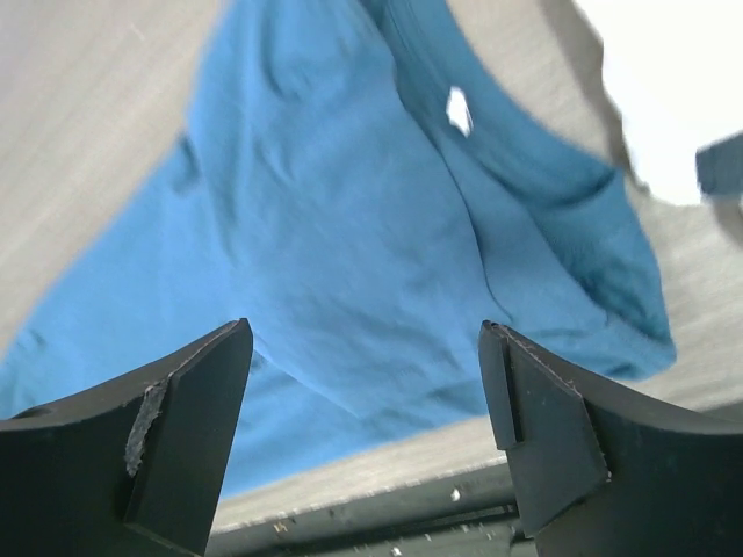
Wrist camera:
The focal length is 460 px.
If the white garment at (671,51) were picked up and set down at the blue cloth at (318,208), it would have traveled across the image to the left.
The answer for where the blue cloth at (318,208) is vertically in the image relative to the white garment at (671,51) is down.
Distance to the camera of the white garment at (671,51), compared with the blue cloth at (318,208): closer.
